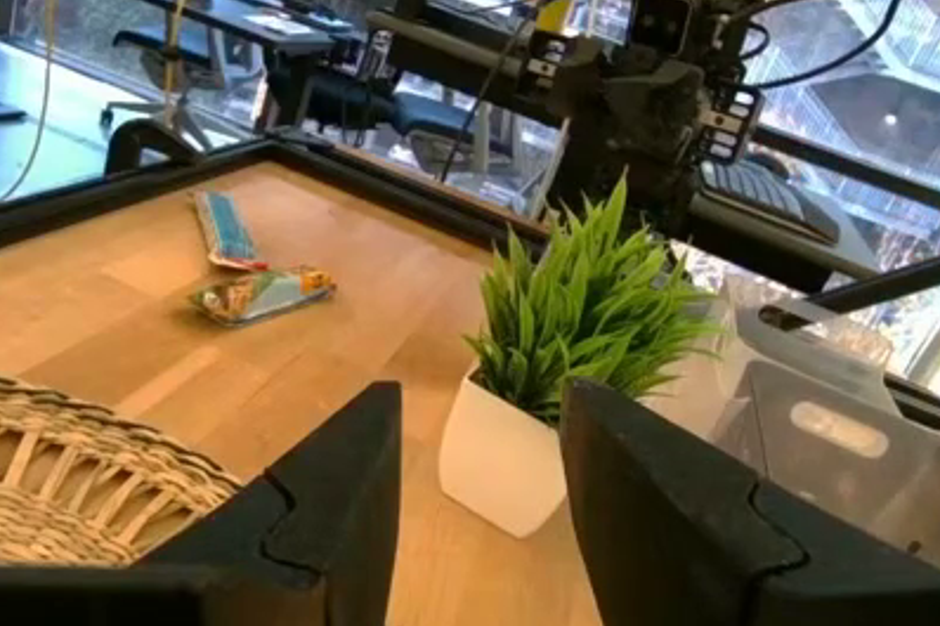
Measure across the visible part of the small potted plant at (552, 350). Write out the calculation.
Actual span ≈ 16.1 cm
Opposite edges: (439, 481), (655, 233)
Span in the image = √((655 - 439)² + (481 - 233)²) = 329 px
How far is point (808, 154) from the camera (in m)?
3.37
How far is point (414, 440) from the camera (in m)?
0.43
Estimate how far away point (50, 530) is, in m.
0.28
